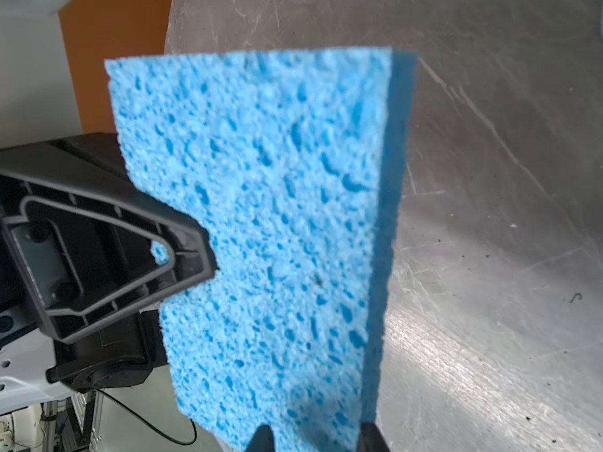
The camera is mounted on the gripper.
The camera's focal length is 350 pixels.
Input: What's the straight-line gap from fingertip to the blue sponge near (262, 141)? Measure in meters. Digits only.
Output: 0.075
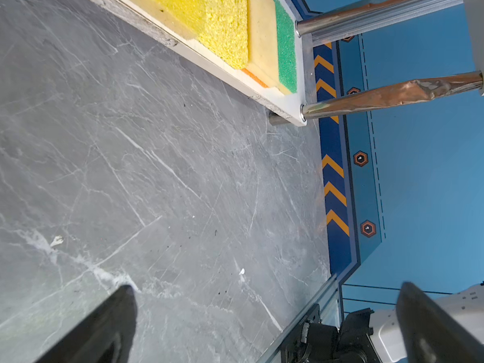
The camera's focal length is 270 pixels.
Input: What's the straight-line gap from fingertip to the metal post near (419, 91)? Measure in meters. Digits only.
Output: 0.414
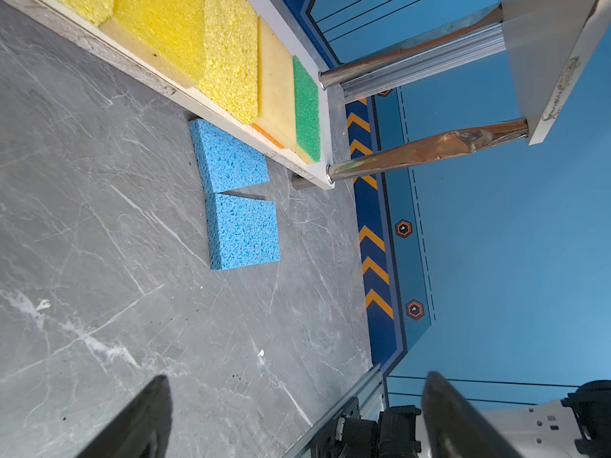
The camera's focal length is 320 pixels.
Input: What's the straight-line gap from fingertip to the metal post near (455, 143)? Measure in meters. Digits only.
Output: 0.419
